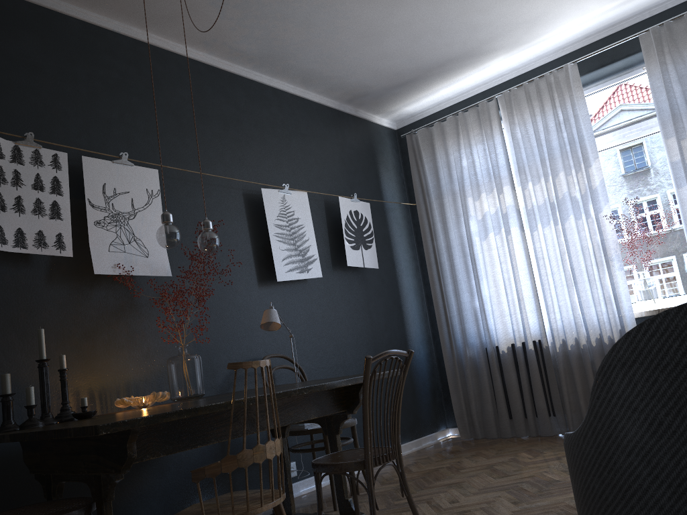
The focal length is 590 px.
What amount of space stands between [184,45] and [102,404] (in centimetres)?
235

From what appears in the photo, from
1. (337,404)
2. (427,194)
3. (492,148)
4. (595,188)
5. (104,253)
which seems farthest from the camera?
(427,194)

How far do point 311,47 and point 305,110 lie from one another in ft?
2.27

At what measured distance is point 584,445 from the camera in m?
1.17

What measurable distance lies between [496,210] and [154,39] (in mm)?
2909

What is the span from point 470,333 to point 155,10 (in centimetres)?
342

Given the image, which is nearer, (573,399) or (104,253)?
(104,253)

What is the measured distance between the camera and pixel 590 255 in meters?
4.43

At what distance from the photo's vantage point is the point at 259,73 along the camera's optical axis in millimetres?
4444

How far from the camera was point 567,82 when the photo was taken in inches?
178

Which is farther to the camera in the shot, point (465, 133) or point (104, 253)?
point (465, 133)

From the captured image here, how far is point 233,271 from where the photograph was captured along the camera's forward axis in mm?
3878

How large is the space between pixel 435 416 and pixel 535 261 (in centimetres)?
163

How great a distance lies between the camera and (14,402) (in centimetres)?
272

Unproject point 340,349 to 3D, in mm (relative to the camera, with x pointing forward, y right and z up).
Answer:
(4504, -23, -626)

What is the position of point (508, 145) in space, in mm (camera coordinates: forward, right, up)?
(4891, 1354, 997)

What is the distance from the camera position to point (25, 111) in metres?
3.06

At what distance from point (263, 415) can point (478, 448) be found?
2.56 m

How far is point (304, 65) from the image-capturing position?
174 inches

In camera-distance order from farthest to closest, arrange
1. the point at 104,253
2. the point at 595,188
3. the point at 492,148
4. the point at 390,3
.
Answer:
the point at 492,148
the point at 595,188
the point at 390,3
the point at 104,253

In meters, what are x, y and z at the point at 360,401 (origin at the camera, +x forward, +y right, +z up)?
(2.87, 0.08, -0.65)

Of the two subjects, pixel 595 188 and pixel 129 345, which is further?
pixel 595 188

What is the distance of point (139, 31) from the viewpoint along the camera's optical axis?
12.1 feet
